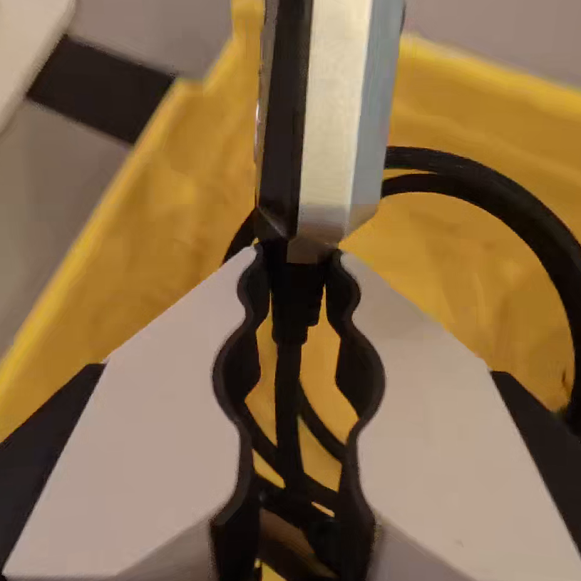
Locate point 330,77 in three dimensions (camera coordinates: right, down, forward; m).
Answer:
(0.005, -0.028, 0.077)

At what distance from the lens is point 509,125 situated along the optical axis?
6.26 inches

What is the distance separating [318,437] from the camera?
0.233 metres

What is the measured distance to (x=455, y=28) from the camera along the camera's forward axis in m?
0.277

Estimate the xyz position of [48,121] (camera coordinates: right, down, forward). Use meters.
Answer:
(-0.141, -0.098, 0.340)

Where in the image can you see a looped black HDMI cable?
[574, 258]

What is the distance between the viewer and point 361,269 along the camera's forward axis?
122mm

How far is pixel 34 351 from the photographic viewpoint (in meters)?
0.175

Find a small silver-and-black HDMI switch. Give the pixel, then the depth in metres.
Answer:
(330, 88), 0.078 metres

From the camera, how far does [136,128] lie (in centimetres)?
31.9

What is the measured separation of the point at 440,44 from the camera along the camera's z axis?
0.277m

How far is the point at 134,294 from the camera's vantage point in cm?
19.9

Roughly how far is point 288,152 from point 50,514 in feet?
0.188
